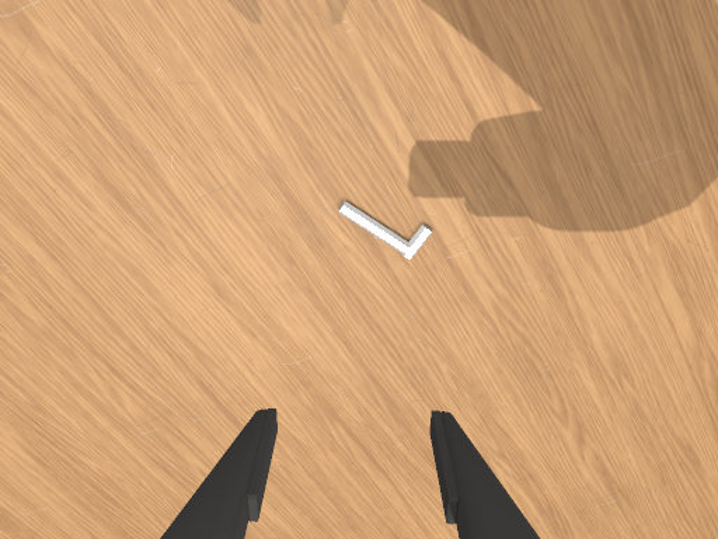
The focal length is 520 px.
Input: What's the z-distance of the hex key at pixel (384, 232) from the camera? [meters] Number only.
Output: 0.300
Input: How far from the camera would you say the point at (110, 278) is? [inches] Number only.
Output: 12.4
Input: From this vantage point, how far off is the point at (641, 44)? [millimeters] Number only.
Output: 269
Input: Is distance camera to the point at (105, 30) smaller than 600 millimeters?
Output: yes
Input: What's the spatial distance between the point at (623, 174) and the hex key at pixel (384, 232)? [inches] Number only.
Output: 5.5
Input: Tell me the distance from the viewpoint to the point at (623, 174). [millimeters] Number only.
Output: 296
